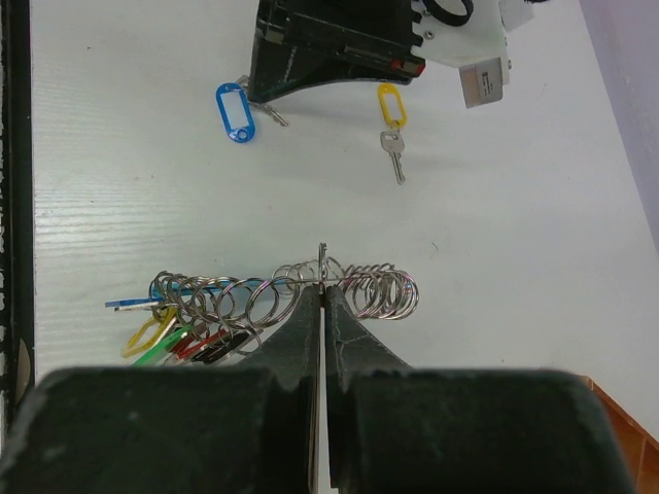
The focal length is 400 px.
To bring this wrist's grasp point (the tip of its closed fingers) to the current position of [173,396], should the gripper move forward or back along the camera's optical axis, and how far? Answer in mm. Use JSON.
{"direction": "back", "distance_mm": 117}

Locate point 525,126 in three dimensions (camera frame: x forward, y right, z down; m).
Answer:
(0.477, 0.235, -0.146)

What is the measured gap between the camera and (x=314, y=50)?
0.23 meters

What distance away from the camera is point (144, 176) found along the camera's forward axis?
272 millimetres

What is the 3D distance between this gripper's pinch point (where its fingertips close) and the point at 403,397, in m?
0.12

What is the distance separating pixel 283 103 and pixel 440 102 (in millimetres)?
179

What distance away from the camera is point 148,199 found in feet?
0.89

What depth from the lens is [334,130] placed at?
351 millimetres

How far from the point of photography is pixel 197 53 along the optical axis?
0.31m

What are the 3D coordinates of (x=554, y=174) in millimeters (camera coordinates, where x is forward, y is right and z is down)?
(480, 271, -89)

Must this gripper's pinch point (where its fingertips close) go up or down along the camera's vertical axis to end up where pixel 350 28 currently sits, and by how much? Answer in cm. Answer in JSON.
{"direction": "up", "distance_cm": 13.3}

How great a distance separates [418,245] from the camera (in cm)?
36.3

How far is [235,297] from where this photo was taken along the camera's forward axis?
28.2 centimetres

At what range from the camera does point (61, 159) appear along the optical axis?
0.829 ft

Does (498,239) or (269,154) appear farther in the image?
(498,239)

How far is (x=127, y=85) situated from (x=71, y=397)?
0.30 meters

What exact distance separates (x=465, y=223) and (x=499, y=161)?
100mm

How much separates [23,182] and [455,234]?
1.116ft

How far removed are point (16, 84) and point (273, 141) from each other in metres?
0.17

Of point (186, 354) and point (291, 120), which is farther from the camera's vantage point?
point (291, 120)

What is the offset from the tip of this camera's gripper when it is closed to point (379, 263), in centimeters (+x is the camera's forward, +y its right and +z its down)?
(18.9, 4.4, -0.4)

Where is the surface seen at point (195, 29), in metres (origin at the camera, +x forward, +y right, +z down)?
(0.315, -0.106, -0.173)

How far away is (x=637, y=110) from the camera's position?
572 millimetres

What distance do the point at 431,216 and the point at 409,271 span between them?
0.204 ft

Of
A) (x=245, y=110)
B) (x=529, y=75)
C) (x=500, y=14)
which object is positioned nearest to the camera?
(x=500, y=14)

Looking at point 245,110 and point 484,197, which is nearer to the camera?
point 245,110

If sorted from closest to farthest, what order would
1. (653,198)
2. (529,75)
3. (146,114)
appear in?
(146,114)
(529,75)
(653,198)
